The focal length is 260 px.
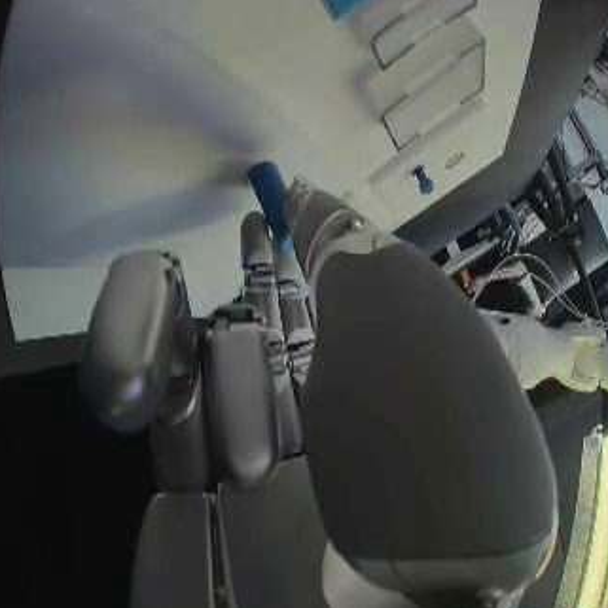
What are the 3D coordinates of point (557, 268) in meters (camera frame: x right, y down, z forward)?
(1.316, -0.152, 0.886)

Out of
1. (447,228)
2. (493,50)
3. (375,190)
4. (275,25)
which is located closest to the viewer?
(275,25)

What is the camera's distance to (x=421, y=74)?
0.335 feet

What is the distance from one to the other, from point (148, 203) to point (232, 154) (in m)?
0.055

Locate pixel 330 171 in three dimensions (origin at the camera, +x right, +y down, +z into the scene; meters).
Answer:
(0.018, -0.079, 0.178)

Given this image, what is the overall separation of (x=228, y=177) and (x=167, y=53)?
0.075 meters

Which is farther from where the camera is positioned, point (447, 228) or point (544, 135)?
point (447, 228)

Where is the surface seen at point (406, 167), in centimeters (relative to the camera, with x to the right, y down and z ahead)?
(8.8, -9.8, 19.9)

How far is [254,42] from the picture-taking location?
0.276ft

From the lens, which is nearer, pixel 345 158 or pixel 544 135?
pixel 345 158

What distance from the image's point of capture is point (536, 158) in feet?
1.029

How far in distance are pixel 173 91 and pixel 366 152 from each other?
0.134 m

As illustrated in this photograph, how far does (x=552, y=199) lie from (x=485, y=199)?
26.2 cm

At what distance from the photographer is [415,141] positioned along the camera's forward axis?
0.169 m

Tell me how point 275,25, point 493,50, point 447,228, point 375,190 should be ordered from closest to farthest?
1. point 275,25
2. point 493,50
3. point 375,190
4. point 447,228

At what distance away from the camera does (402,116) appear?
0.123 m

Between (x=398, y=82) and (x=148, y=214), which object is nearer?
(x=398, y=82)

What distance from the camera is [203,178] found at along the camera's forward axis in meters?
0.139

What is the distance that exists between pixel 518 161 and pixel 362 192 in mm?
333

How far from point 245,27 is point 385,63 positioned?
67 millimetres

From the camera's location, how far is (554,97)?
15.7 centimetres

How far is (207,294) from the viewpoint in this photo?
259 millimetres

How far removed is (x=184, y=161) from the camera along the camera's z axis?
12.2 cm
